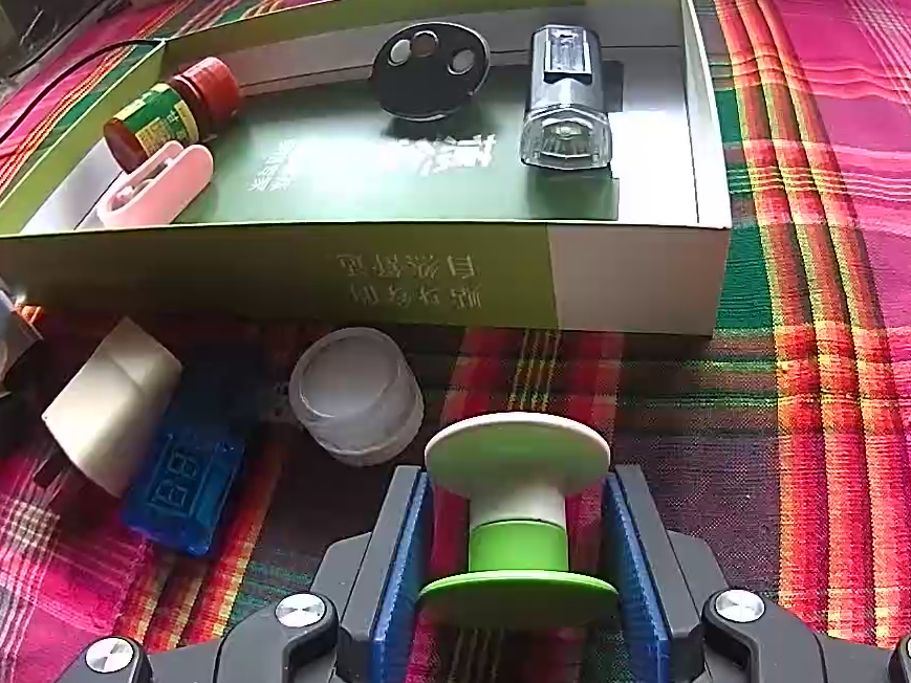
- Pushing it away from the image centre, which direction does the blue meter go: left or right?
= left
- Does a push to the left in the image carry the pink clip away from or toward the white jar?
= away from
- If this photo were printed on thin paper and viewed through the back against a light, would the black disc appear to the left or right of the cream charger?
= left
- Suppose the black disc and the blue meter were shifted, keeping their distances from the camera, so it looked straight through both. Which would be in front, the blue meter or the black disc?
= the blue meter
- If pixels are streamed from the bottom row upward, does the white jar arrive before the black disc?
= yes
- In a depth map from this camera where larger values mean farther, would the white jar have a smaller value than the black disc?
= yes
